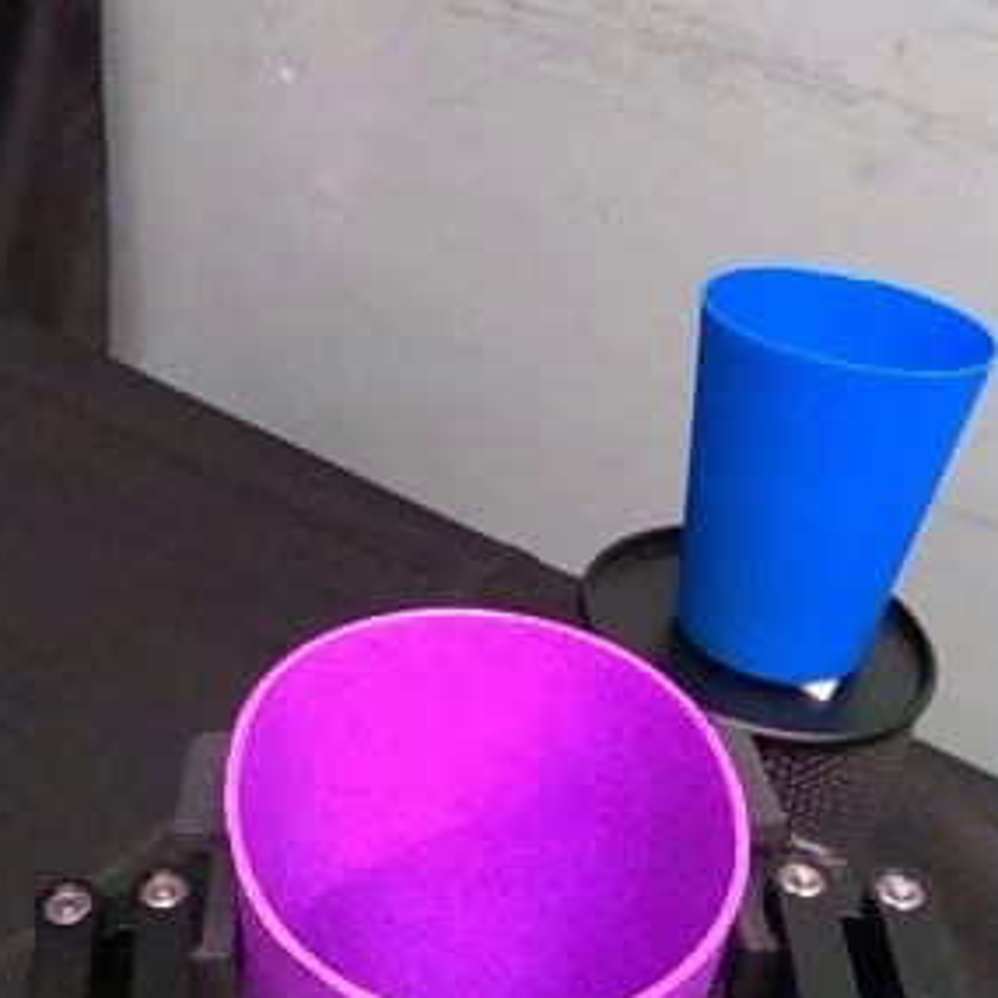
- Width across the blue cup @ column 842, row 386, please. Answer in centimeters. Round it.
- About 5 centimeters.
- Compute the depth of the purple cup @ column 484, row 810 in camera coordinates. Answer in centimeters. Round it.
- About 16 centimeters.
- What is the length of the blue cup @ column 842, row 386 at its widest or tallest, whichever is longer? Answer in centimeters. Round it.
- About 10 centimeters.
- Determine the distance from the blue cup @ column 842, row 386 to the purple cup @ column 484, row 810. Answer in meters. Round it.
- About 0.14 meters.
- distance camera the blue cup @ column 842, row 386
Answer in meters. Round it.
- About 0.27 meters.
